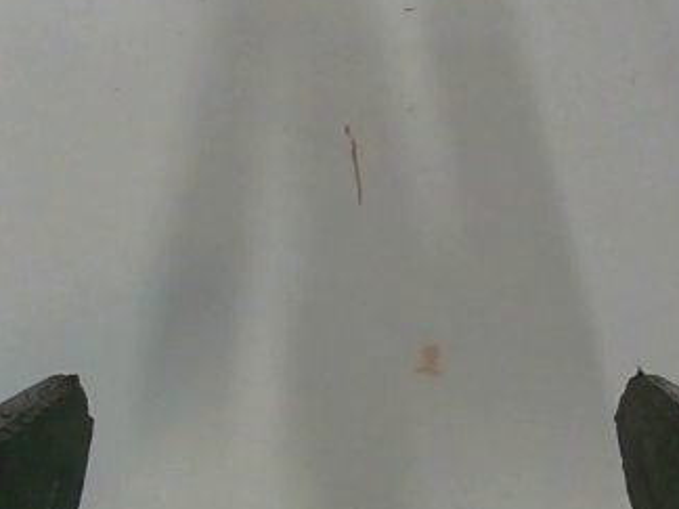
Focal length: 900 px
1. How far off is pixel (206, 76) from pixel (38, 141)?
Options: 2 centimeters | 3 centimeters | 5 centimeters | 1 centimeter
5 centimeters
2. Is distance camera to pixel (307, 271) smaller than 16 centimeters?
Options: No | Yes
No
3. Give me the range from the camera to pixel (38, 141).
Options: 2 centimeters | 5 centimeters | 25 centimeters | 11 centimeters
25 centimeters
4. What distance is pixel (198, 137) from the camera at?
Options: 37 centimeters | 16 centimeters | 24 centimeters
24 centimeters
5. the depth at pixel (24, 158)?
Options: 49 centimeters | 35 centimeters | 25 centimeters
25 centimeters
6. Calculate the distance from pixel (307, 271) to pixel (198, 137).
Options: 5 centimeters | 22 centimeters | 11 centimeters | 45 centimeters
5 centimeters
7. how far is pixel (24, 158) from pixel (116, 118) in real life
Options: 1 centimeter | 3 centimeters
3 centimeters
